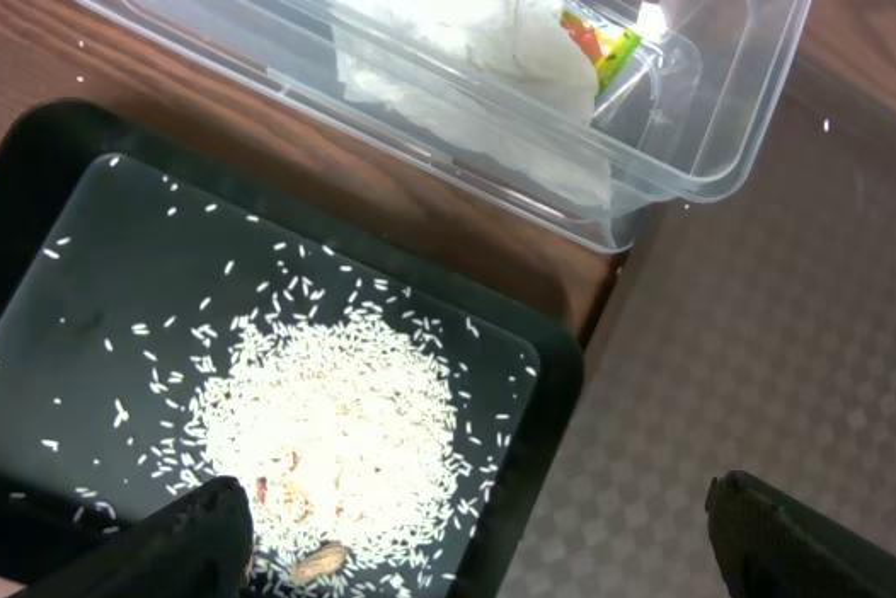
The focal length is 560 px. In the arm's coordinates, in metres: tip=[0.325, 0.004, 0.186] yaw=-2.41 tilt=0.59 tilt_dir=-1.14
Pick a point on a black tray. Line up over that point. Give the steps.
Black tray: pixel (7, 535)
Spot straight below the gripper: (398, 412)
Gap right in the picture ≈ -0.171 m
Gap up in the picture ≈ -0.053 m
Picture right, in the arm's axes = (cos(yaw), sin(yaw)) = (cos(-2.41), sin(-2.41)) = (-0.744, -0.668)
Picture up, in the arm's axes = (-sin(yaw), cos(yaw)) = (0.668, -0.744)
Move = gap right × picture right + gap up × picture up = -0.171 × (-0.744, -0.668) + (-0.053) × (0.668, -0.744) = (0.092, 0.154) m
Target = tip + move = (0.325, 0.004) + (0.092, 0.154) = (0.417, 0.158) m
Distance to move = √(0.092² + 0.154²) = 0.179 m
Lined up already (within 0.02 m)? 0.179 ≥ 0.02, so no
